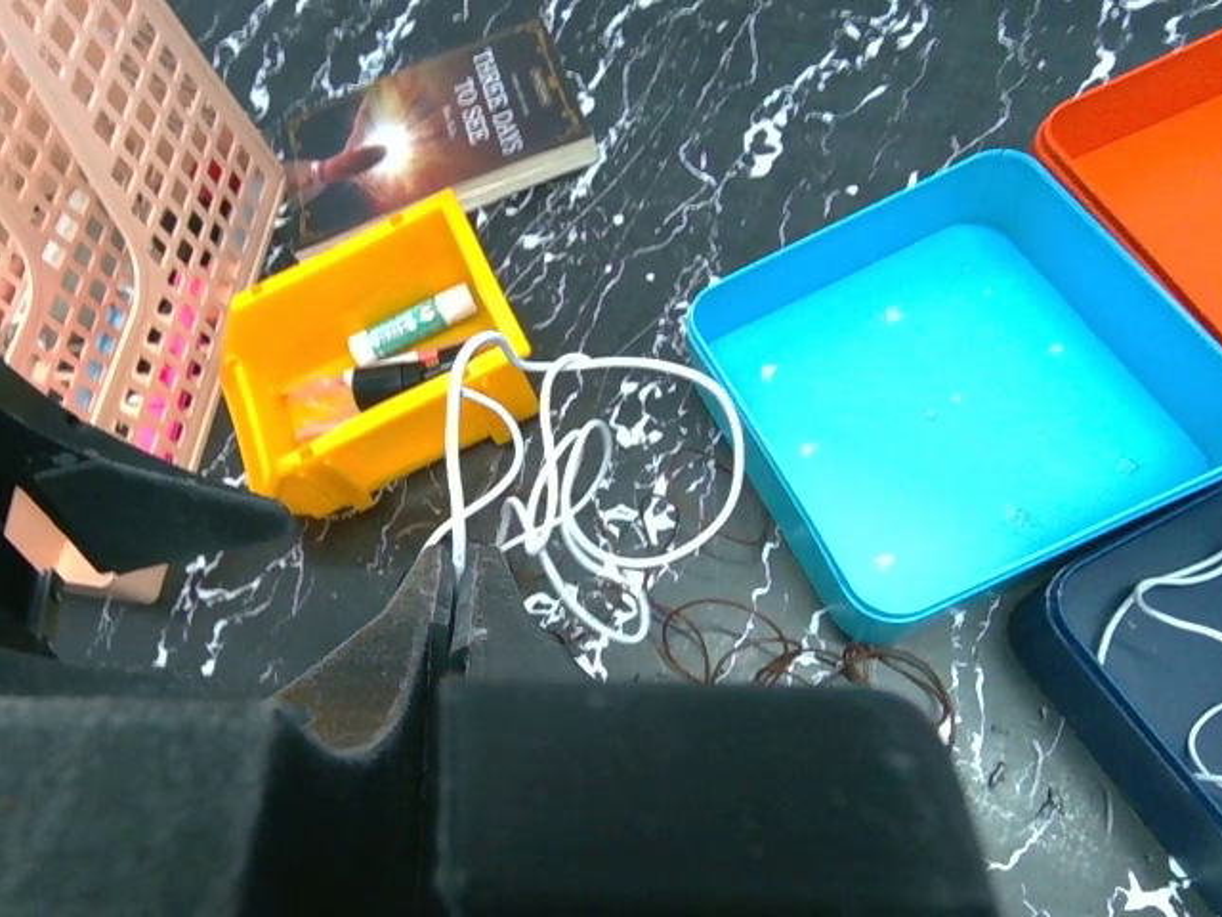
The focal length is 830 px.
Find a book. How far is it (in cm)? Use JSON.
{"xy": [464, 123], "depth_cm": 56.3}
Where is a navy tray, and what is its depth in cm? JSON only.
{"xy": [1146, 730], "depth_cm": 29.8}
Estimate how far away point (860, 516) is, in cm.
40.6
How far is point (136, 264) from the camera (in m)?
0.467
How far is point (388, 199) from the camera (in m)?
0.549
